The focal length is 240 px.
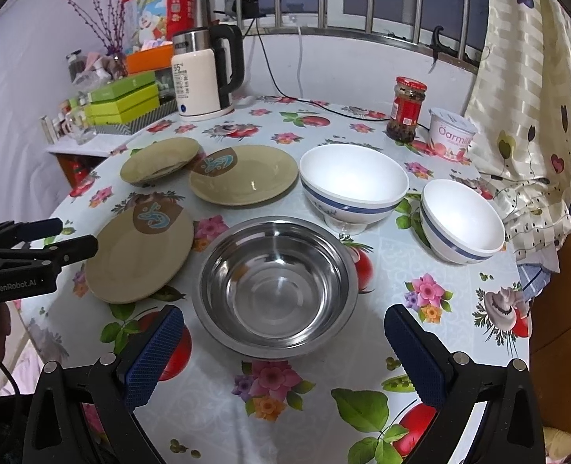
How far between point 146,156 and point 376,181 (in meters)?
0.390

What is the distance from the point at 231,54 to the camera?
16.01 inches

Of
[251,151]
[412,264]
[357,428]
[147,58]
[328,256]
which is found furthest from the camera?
[147,58]

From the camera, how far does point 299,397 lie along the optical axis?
0.496 ft

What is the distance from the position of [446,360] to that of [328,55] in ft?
2.551

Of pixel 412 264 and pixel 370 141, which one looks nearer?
pixel 412 264

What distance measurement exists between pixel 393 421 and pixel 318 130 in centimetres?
47.8

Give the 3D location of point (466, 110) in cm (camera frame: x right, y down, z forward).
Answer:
(50.4, -34.2, 46.8)

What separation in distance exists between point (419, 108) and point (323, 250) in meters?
0.396

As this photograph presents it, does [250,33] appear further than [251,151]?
Yes

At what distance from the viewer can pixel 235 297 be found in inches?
8.12

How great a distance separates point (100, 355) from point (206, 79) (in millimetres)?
551

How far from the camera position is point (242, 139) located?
0.425m

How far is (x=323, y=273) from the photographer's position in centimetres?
21.0

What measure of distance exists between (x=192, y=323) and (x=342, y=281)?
13.5cm

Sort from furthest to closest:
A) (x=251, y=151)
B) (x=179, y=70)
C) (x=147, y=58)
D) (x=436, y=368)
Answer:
(x=147, y=58) → (x=179, y=70) → (x=251, y=151) → (x=436, y=368)

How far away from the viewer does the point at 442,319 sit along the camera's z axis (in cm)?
18.7

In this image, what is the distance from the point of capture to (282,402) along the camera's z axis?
0.488 ft

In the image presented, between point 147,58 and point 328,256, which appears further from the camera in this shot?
point 147,58

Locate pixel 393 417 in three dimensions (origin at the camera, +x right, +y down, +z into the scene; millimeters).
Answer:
(86, 144, 133)

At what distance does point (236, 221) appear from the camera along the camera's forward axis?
0.906ft

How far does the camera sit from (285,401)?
0.489ft

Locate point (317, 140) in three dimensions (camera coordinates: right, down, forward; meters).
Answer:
(0.059, -0.168, 0.420)
